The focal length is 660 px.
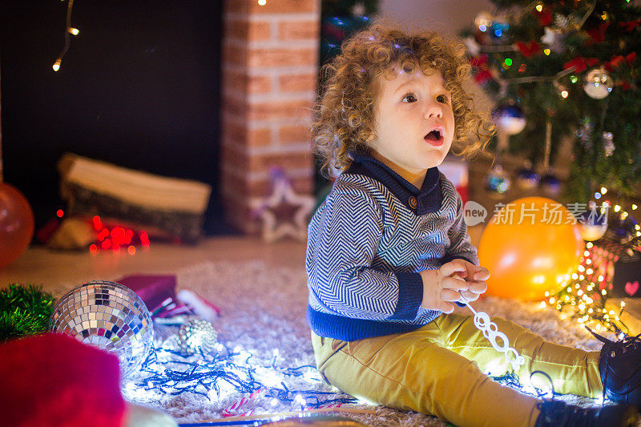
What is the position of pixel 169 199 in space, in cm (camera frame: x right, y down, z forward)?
(-47, -4, 206)

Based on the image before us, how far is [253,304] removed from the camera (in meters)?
1.52

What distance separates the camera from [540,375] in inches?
43.0

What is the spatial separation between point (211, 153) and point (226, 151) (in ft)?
0.23

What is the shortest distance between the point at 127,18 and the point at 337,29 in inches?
26.5

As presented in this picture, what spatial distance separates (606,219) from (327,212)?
709mm

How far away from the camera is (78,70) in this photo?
2059 millimetres

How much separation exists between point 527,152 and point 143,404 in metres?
1.79

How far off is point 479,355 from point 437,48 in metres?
0.54

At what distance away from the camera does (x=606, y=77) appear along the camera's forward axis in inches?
57.9

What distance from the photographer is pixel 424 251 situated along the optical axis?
1126 millimetres

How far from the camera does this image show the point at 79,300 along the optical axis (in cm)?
106

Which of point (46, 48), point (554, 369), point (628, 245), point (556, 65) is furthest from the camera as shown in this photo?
point (46, 48)

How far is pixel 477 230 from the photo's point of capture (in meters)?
1.56

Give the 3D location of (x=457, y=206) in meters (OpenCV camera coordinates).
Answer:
(0.25, -0.01, 1.22)

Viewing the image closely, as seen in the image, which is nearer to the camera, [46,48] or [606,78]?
[606,78]

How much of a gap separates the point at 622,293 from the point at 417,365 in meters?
0.55

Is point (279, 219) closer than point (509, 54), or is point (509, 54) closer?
point (509, 54)

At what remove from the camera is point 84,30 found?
2018mm

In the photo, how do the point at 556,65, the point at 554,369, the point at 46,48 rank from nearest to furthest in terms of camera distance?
the point at 554,369 → the point at 556,65 → the point at 46,48

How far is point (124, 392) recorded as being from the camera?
108cm

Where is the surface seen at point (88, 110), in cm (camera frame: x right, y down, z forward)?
(-75, -33, 212)

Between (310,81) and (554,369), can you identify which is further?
(310,81)
